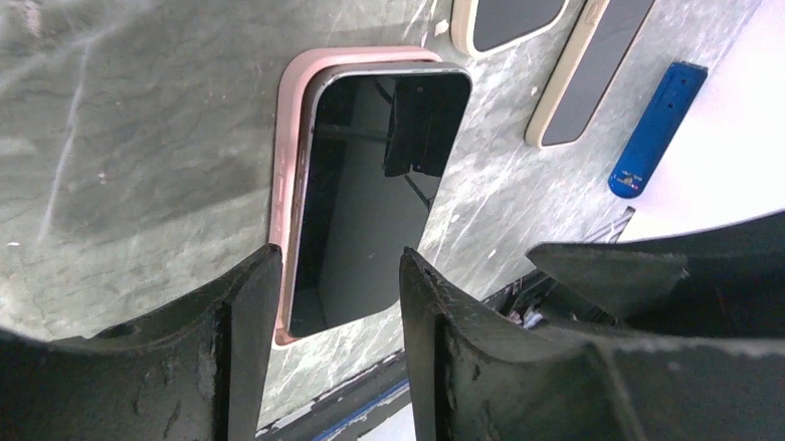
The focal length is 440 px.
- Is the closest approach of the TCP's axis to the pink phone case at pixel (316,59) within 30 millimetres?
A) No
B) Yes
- A
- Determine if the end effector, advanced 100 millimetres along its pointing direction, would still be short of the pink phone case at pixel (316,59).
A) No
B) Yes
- A
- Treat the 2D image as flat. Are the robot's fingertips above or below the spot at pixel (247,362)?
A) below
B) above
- B
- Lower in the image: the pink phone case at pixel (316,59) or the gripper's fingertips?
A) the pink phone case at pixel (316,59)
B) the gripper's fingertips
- B
